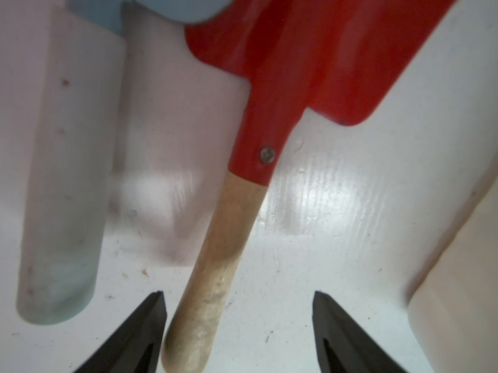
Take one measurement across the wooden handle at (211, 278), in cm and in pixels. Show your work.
Real span ≈ 1.7 cm
Edge pixels: (192, 272), (231, 285)
Span in pixels = √((231 − 192)² + (285 − 272)²) = 41 px
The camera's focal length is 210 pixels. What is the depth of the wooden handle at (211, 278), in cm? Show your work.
Distance = focal length × real span / span in pixels = 210 × 1.7 / 41 = 8.7 cm
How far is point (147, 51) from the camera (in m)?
0.07
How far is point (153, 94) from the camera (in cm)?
7.6
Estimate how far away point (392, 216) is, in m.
0.11
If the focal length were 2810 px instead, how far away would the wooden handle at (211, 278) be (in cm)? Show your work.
Distance = focal length × real span / span in pixels = 2810 × 1.7 / 41 = 116.5 cm
